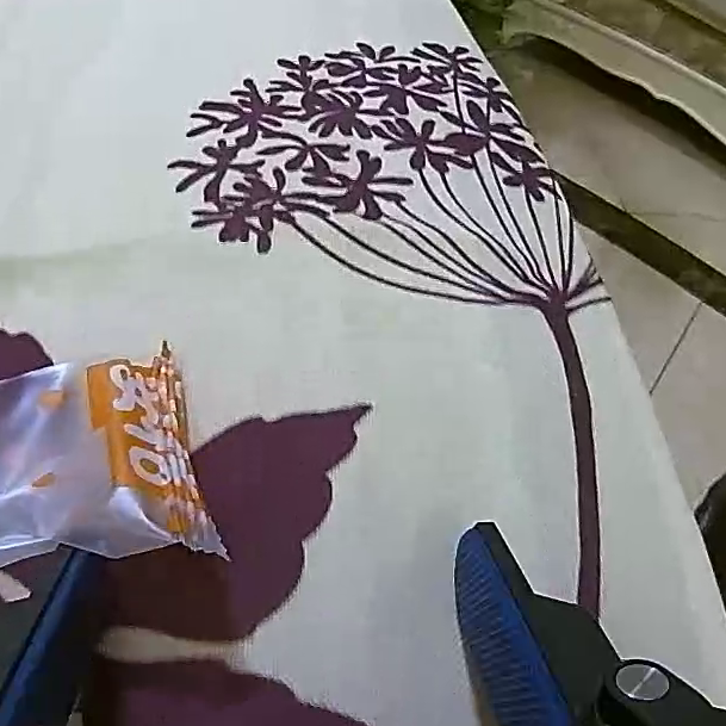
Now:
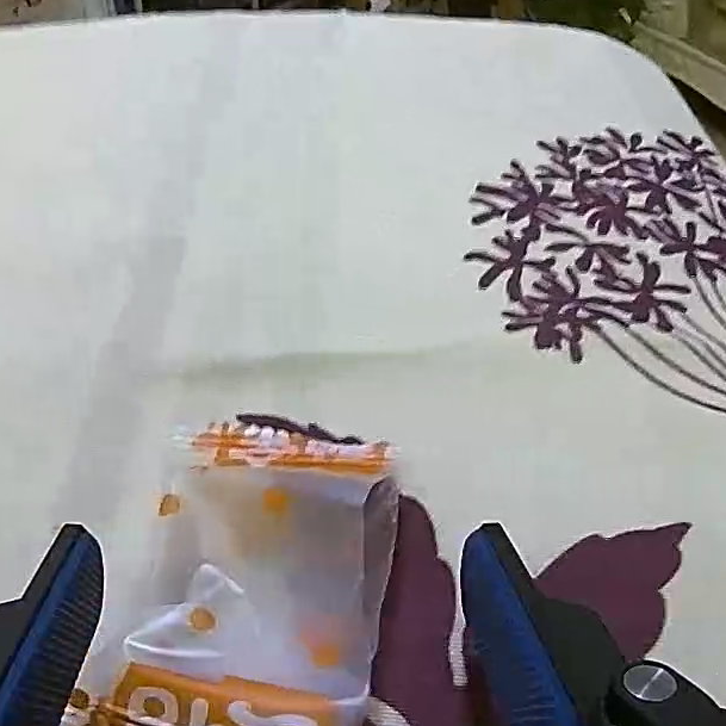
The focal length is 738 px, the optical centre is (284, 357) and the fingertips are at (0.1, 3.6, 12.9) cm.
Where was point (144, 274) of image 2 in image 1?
out of view
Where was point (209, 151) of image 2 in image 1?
out of view
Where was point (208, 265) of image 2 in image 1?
out of view
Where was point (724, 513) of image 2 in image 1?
[418, 395]
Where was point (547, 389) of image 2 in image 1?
[230, 281]
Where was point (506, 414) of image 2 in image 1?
[177, 305]
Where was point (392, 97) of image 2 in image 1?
[148, 33]
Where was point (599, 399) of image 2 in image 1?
[282, 287]
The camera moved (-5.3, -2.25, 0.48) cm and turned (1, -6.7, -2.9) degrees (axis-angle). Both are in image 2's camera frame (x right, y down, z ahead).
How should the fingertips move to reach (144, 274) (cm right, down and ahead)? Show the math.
Same point in image 1: out of view, so can't triangulate
Depth ~ 19.3 cm
Right of the camera = (x - centre x) * depth / focal length = (144 - 284) * 19.3 / 738 = -3.7 cm
Down from the camera = (y - centre y) * depth / focal length = (274 - 357) * 19.3 / 738 = -2.2 cm
From the fingertips = (right, down, depth) - fingertips = (-3.7, -2.2, 19.3) - (0.1, 3.6, 12.9) = (-3.8, -5.8, 6.4) cm
If I closed now, would that point be between the fingertips? no
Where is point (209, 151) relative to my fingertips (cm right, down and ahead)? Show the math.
Same point in image 1: out of view, so can't triangulate
Depth ~ 22.7 cm
Right of the camera ~ -2.4 cm
Down from the camera ~ -6.5 cm
From the fingertips = (right, down, depth) - fingertips = (-2.4, -6.5, 22.7) - (0.1, 3.6, 12.9) = (-2.5, -10.1, 9.8) cm
If I closed now, would that point be between the fingertips? no
